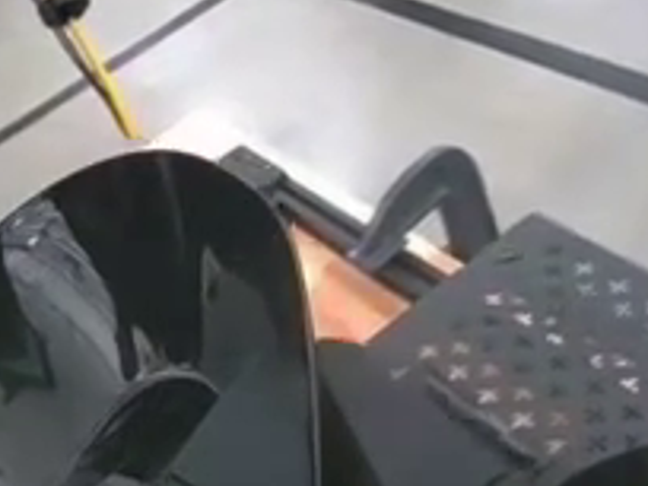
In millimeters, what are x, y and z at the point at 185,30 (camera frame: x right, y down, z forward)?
(-392, -595, 2837)

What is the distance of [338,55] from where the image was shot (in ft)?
8.141

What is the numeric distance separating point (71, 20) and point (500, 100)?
3.869ft

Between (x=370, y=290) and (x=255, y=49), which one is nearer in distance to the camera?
(x=370, y=290)

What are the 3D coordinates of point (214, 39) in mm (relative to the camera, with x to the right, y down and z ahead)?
(-303, -551, 2756)

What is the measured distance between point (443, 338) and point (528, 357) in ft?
0.109

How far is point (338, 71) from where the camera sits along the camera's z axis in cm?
243.2

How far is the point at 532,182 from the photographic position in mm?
1935

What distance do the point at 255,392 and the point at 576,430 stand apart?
10.74 inches

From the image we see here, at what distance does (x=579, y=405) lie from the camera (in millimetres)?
353

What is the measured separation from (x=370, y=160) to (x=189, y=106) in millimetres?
605

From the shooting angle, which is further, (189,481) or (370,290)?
(370,290)

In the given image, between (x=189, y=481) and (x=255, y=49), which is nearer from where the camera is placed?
(x=189, y=481)

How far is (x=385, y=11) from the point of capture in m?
2.583

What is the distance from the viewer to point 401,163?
6.863 ft

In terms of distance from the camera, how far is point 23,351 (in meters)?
0.149

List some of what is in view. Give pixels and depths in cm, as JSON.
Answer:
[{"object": "glossy mini plate", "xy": [77, 411], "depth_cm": 14.5}]

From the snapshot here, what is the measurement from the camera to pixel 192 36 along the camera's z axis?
9.230 ft
